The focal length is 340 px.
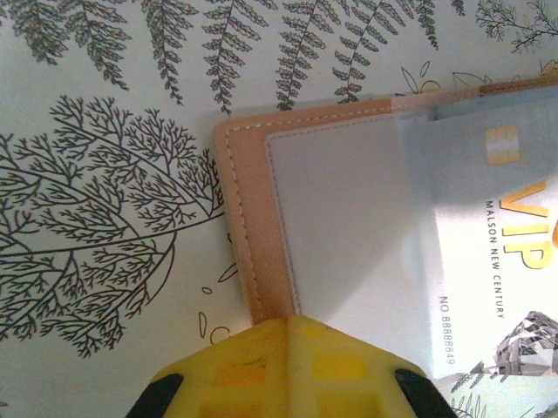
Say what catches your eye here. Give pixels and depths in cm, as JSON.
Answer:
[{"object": "credit card", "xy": [497, 261], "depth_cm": 11.0}]

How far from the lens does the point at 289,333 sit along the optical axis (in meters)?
0.08

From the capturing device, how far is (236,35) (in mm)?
90

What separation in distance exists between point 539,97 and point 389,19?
0.169 ft

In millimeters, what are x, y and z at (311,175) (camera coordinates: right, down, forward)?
(8, -10, 96)

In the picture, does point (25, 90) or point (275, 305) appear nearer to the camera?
point (25, 90)

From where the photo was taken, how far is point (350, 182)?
0.330ft

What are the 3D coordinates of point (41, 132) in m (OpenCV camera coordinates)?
(-0.053, -0.017, 0.074)

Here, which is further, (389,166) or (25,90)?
(389,166)

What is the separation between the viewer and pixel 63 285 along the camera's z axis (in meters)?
0.08

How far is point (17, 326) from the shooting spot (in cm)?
7.4

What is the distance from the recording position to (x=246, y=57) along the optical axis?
92 millimetres

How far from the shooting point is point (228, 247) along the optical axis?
0.09m

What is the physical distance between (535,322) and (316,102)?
0.335 feet

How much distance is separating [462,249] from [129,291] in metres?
0.10

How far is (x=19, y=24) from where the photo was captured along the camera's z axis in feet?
0.23

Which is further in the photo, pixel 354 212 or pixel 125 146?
pixel 354 212
